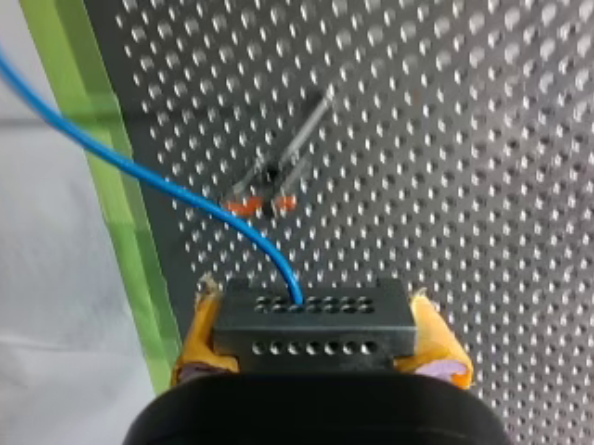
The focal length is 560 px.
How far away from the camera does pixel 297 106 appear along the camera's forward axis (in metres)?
0.385

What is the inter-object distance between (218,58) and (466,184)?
0.189 m

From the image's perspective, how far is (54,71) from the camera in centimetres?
41.8

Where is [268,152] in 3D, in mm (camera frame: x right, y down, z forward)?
(-21, -50, 406)

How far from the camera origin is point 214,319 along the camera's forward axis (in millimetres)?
116

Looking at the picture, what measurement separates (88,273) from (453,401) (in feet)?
1.588

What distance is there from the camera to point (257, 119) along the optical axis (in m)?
0.396

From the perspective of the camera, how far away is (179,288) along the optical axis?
0.489 m

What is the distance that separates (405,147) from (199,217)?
0.567 feet

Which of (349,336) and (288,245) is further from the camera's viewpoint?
(288,245)

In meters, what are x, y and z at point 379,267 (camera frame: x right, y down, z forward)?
(0.064, 0.035, 0.430)

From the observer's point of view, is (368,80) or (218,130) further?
(218,130)

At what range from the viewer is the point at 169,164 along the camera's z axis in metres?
0.430

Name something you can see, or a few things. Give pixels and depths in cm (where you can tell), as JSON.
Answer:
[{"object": "blue cable", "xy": [121, 158]}, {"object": "clip post", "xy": [281, 171], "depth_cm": 26.9}, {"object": "black connector", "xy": [318, 316], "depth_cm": 11.5}]

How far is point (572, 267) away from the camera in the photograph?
39.3 centimetres

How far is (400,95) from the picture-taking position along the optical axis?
36.3cm

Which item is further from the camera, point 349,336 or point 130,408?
point 130,408
